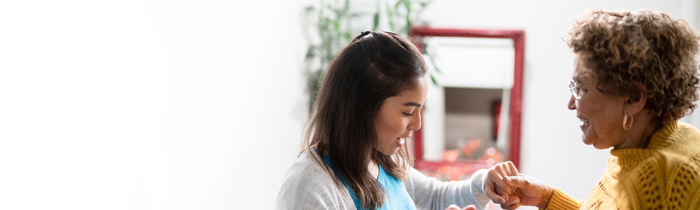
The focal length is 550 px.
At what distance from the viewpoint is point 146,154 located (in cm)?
138

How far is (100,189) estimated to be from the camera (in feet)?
3.96

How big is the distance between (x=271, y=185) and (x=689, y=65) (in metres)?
1.61

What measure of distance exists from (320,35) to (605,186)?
1.78m

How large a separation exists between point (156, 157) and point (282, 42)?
3.40 feet

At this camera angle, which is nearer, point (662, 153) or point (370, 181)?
point (662, 153)

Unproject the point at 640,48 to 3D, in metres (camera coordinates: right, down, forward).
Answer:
(0.56, -0.11, 1.06)

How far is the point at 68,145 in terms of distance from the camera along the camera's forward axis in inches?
44.3

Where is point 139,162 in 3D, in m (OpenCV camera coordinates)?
(-0.52, 0.14, 1.34)

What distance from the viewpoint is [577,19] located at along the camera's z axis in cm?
119

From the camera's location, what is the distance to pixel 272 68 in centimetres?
223

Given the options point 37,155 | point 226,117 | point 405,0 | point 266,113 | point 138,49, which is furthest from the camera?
point 405,0

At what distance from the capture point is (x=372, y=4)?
3104 millimetres

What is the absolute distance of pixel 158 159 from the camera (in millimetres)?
1435

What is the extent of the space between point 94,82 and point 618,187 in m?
1.14

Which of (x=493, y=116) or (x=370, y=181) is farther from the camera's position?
(x=493, y=116)

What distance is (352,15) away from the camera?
2.92m

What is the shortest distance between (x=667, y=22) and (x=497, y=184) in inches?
25.5

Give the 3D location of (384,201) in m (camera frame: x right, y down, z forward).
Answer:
(0.09, 0.25, 1.40)

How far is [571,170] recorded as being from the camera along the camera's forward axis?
3242mm

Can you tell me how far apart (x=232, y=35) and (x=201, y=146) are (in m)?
0.42

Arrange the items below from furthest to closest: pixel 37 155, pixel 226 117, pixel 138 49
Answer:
1. pixel 226 117
2. pixel 138 49
3. pixel 37 155
